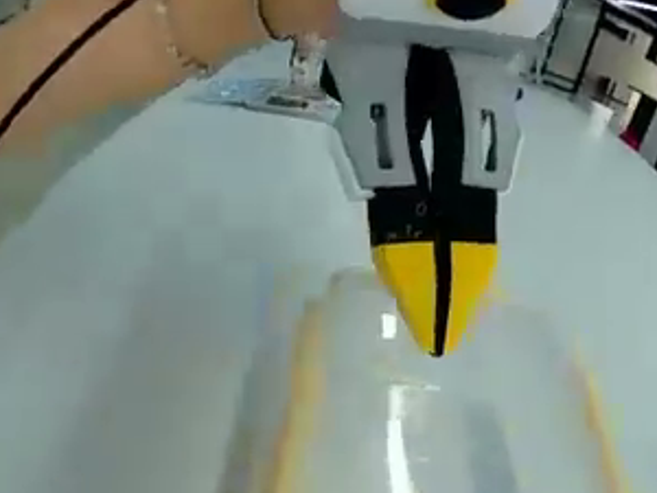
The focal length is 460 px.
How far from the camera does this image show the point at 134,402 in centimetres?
23.8

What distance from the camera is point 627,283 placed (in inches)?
18.21

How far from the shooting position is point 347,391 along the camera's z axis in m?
0.27

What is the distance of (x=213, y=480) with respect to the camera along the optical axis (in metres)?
0.21

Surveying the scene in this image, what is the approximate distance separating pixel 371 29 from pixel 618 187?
85.2cm

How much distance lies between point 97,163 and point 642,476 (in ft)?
2.00

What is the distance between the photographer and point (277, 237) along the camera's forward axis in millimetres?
402

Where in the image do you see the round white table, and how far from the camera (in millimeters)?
[64,467], 194 millimeters

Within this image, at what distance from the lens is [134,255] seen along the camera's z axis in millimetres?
354

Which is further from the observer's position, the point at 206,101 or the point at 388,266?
the point at 206,101

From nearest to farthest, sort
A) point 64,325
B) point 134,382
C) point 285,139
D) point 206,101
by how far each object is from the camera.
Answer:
point 134,382, point 64,325, point 285,139, point 206,101

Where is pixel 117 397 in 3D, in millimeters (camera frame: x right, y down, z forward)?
(-125, 82, 238)

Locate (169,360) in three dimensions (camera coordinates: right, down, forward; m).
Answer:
(-0.099, 0.067, 0.268)

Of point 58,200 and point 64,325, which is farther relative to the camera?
point 58,200

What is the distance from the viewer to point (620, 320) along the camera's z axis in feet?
1.29

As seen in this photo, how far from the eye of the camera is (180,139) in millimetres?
567

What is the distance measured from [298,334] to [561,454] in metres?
0.19

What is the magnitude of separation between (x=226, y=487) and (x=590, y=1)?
707.7cm
